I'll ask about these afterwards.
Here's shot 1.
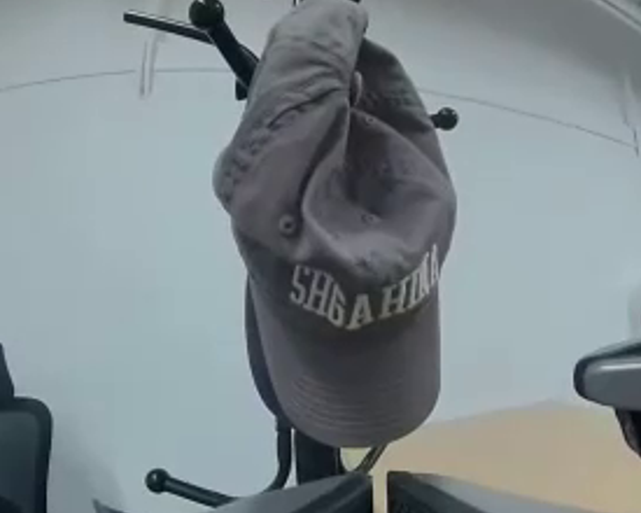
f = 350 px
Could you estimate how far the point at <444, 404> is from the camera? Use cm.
126 cm

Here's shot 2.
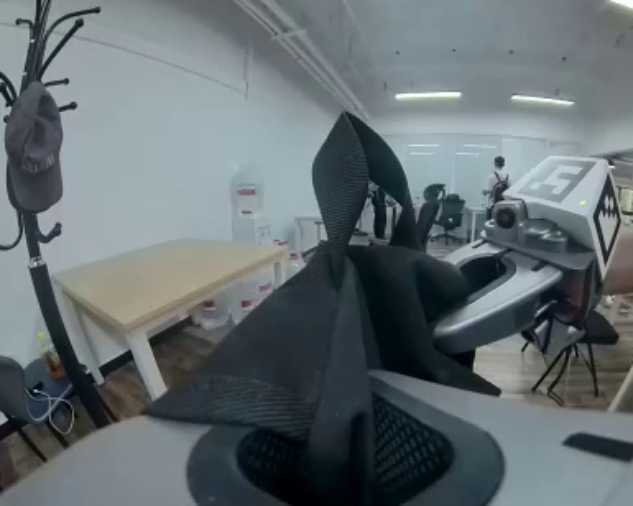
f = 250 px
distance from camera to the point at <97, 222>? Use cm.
129 cm

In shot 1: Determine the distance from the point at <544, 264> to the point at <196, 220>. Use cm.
150 cm

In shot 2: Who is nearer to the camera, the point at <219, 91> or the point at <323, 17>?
the point at <219, 91>

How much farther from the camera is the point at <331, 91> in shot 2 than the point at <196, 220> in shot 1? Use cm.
248 cm

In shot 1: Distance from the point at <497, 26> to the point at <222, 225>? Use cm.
181 cm

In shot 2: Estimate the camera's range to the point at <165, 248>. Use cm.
156 cm

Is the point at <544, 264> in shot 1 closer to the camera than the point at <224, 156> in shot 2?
yes

